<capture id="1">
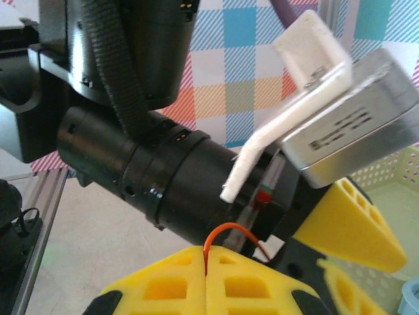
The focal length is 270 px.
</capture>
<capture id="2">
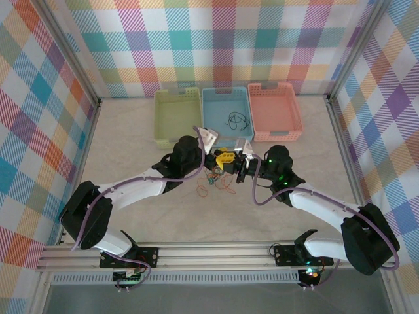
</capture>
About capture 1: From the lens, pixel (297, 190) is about 157 mm away.
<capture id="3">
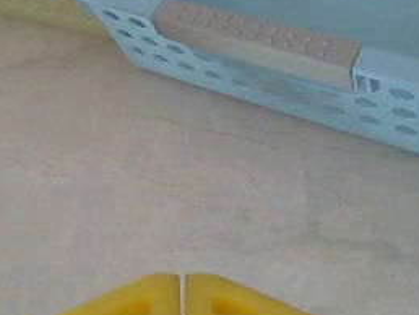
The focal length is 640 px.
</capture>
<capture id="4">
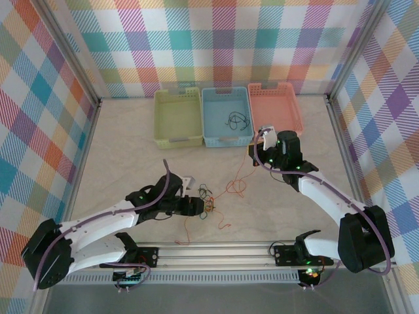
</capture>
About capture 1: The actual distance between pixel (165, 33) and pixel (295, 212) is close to 121 mm.
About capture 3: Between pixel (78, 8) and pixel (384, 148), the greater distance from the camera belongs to pixel (78, 8).
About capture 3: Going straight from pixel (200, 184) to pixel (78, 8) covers 112 mm.
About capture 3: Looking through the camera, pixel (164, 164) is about 307 mm away.
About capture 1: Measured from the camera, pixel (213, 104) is 733 mm away.
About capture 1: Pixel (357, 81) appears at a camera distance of 83 mm.
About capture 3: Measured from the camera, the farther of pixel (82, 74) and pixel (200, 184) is pixel (82, 74).
